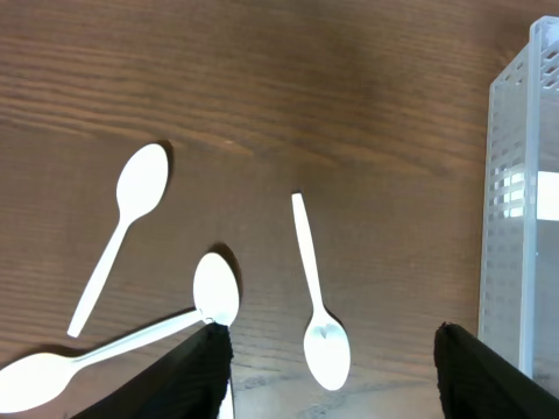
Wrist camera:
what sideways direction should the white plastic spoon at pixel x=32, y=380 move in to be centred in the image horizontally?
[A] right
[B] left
A
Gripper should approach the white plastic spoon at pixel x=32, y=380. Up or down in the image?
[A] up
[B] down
B
